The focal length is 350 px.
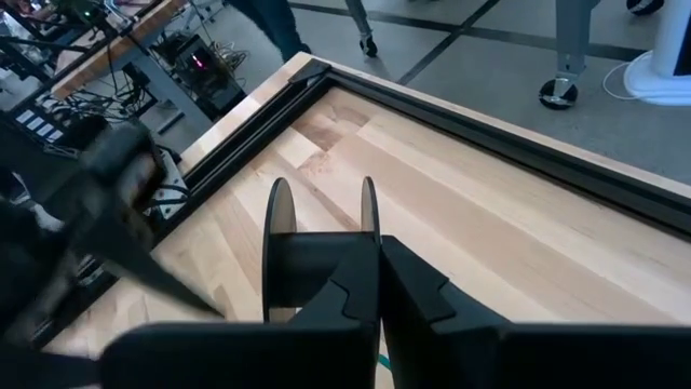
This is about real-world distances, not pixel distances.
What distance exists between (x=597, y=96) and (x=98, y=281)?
1.56m

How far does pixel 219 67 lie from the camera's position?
242.0cm

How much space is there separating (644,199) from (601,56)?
4.817ft

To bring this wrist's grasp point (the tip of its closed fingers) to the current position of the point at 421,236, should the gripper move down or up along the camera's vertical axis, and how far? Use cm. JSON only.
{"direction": "down", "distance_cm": 2.4}

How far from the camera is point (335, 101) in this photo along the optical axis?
0.54m

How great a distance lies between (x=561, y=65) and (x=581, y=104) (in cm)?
18.8

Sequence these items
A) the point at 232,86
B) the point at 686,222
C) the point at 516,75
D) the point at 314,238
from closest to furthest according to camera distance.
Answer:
the point at 314,238
the point at 686,222
the point at 516,75
the point at 232,86

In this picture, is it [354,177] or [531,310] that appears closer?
[531,310]

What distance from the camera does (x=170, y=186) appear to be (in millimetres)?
551

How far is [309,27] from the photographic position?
279.8 centimetres

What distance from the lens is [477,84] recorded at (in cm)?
156.7

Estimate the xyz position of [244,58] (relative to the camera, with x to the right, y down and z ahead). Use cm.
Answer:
(-86.9, -116.2, 304.4)

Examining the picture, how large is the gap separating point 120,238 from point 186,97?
2010mm

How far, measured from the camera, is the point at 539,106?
134.5cm

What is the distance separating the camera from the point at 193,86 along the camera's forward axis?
2.36m

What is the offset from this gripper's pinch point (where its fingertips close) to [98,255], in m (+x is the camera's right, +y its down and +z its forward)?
(-0.126, 0.012, 0.053)

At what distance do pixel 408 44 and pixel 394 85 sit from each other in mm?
1716

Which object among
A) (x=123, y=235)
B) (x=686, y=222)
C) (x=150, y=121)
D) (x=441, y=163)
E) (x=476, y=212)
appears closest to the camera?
(x=123, y=235)

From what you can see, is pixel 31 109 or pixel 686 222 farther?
pixel 31 109

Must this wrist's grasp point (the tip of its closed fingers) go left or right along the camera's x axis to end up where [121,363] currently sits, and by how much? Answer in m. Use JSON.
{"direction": "left", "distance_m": 0.033}

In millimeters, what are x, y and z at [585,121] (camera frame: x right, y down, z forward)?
(854, -247, 1219)

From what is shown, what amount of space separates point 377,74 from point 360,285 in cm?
203.0

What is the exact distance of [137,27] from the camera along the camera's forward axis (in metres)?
1.57

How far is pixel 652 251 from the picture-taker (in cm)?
24.2

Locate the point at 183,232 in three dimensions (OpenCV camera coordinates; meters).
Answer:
(-0.238, 0.061, 0.513)

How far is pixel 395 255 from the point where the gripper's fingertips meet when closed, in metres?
0.02

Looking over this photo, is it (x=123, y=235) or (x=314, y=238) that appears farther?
(x=123, y=235)
